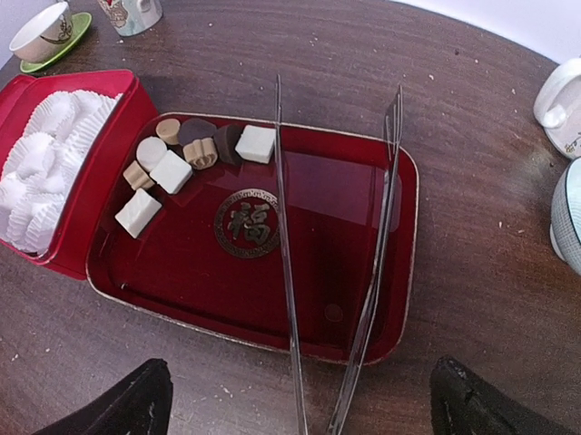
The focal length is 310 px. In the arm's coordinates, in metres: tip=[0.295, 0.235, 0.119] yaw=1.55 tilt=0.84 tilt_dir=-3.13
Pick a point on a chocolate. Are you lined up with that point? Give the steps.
Chocolate: at (227, 136)
Going straight down, the gripper lands at: (307, 363)
Error right in the image ≈ -0.055 m
Error up in the image ≈ 0.163 m
Image right, in the arm's axes = (cos(yaw), sin(yaw)) = (cos(1.55), sin(1.55)) = (0.021, 1.000)
Image up, in the arm's axes = (-sin(yaw), cos(yaw)) = (-1.000, 0.021)
Move = error right × image right + error up × image up = -0.055 × (0.021, 1.000) + 0.163 × (-1.000, 0.021) = (-0.164, -0.052) m
Goal = tip + move = (0.295, 0.235) + (-0.164, -0.052) = (0.131, 0.183) m
Length of the move = √((-0.164)² + (-0.052)²) = 0.172 m
Lined up (within 0.02 m)? 0.172 ≥ 0.02, so no
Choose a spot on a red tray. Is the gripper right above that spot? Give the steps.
Red tray: at (176, 274)
Going straight down, the gripper lands at: (307, 363)
Error right in the image ≈ -0.096 m
Error up in the image ≈ 0.063 m
Image right, in the arm's axes = (cos(yaw), sin(yaw)) = (cos(1.55), sin(1.55)) = (0.021, 1.000)
Image up, in the arm's axes = (-sin(yaw), cos(yaw)) = (-1.000, 0.021)
Move = error right × image right + error up × image up = -0.096 × (0.021, 1.000) + 0.063 × (-1.000, 0.021) = (-0.065, -0.095) m
Goal = tip + move = (0.295, 0.235) + (-0.065, -0.095) = (0.230, 0.140) m
Length of the move = √((-0.065)² + (-0.095)²) = 0.115 m
Lined up (within 0.02 m)? 0.115 ≥ 0.02, so no
